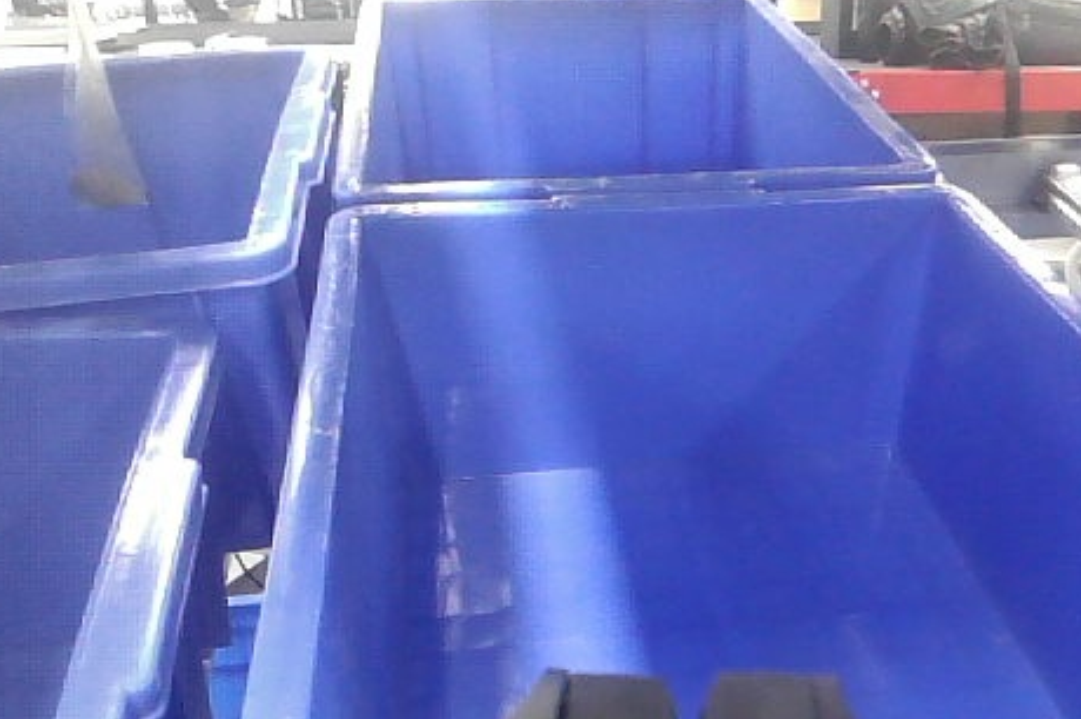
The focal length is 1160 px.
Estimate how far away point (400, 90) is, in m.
1.042
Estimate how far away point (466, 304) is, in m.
0.645
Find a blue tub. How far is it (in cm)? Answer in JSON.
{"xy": [511, 97], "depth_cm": 107.2}
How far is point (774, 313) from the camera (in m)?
0.680
